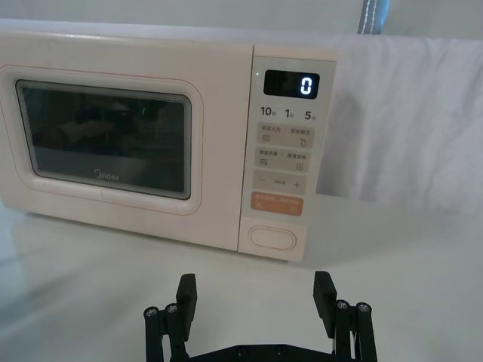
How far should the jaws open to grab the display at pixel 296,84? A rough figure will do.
2 centimeters or so.
